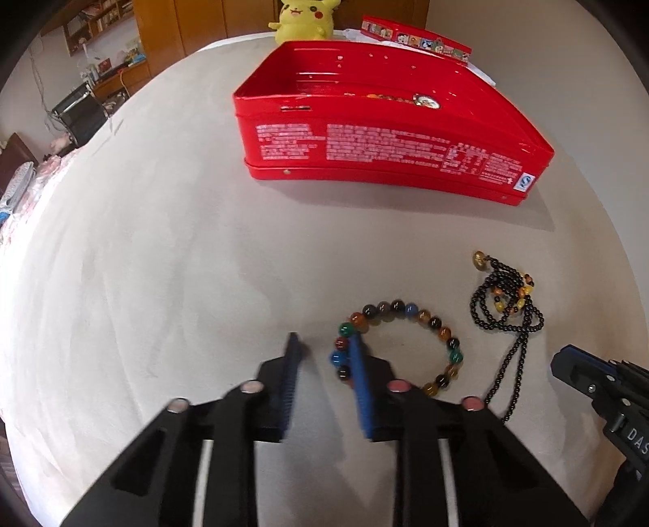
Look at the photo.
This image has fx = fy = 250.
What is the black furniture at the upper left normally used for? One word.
Sitting

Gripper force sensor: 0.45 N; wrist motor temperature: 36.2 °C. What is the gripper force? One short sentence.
The gripper force is 0.45 N.

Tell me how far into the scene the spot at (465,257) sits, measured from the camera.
14.8 cm

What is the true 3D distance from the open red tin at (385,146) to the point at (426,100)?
14.9 cm

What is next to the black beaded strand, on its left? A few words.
A multicoloured bead bracelet

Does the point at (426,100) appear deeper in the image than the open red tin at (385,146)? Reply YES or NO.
YES

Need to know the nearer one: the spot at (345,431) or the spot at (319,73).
the spot at (345,431)

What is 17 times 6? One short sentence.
17 times 6 is 102.

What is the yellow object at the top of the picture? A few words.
A Pikachu figure

